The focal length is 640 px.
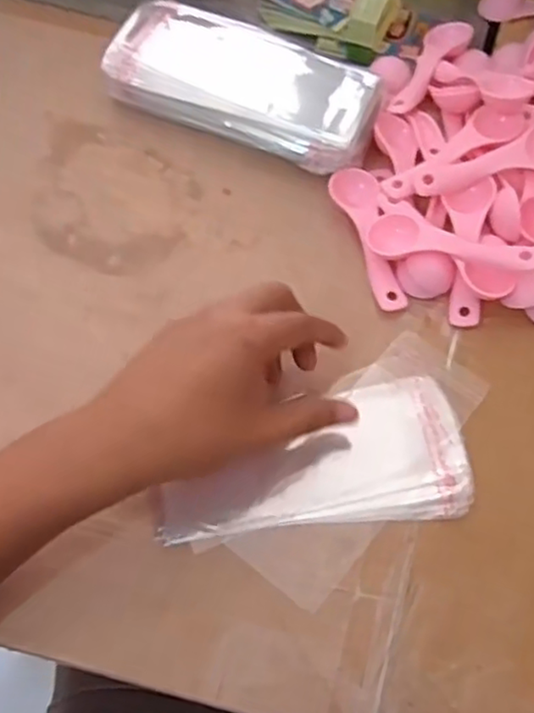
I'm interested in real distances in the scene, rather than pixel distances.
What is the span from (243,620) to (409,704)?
10.5 centimetres

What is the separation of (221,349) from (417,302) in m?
0.17

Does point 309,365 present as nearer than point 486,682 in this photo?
No

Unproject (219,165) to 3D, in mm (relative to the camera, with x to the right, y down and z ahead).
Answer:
(-30, -133, 505)

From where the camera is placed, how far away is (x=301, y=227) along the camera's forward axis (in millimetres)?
471

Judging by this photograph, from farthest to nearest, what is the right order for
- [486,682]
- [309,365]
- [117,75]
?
[117,75], [309,365], [486,682]

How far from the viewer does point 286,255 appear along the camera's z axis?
0.46 meters

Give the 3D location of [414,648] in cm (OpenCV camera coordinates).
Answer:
(8.5, 16.8, 33.7)

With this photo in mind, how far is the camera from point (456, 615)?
0.35 metres

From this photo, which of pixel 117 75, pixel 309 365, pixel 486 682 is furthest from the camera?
pixel 117 75

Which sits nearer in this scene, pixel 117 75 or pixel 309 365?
pixel 309 365

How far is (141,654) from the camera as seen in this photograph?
34.0 centimetres

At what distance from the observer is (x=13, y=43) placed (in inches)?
22.35

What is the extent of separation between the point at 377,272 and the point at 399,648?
0.24m

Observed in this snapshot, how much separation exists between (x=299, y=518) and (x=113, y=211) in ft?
0.83

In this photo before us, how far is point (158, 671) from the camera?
0.34 meters

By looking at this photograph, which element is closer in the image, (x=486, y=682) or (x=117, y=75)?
(x=486, y=682)

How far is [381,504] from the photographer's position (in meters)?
0.37

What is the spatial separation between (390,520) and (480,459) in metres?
0.07

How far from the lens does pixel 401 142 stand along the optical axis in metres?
0.49

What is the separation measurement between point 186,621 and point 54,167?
33.0 centimetres

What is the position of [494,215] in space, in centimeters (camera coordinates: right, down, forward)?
(15.9, -9.2, 44.7)

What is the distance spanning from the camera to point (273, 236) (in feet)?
1.55
